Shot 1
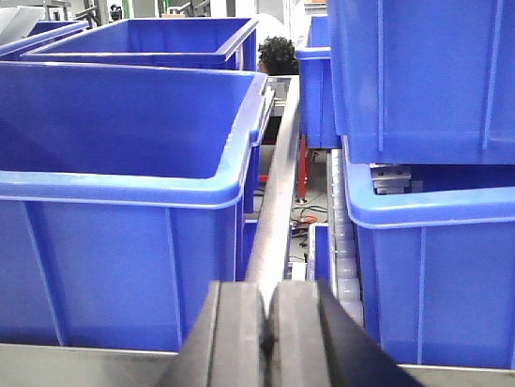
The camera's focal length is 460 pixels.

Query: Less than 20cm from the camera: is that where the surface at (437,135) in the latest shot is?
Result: nope
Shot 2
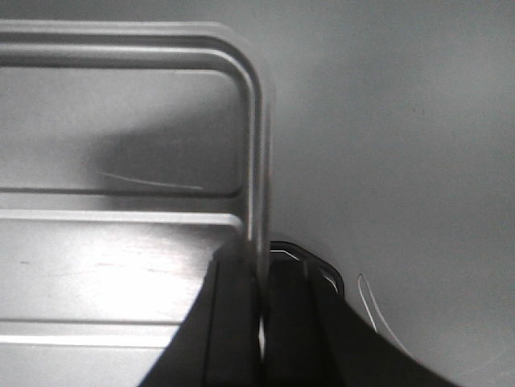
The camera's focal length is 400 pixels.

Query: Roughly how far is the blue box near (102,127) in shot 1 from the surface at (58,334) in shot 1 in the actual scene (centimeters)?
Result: about 31.9cm
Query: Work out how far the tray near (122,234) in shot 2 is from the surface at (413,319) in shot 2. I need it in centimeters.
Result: about 100.9cm
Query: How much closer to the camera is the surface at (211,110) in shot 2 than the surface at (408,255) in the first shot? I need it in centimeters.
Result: 20.7cm
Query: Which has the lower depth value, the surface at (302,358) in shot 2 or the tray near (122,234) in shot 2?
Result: the surface at (302,358) in shot 2
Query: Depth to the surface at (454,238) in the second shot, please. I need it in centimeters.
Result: about 99.3cm
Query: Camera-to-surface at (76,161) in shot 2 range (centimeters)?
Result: about 12.8cm
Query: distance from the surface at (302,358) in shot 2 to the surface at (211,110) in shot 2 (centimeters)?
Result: about 7.4cm
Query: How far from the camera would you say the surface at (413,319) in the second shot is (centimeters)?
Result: about 98.5cm
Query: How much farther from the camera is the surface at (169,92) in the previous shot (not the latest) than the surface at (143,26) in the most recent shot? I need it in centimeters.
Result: 47.3cm
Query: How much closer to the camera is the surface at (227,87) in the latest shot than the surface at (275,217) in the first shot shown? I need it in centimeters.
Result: 38.0cm
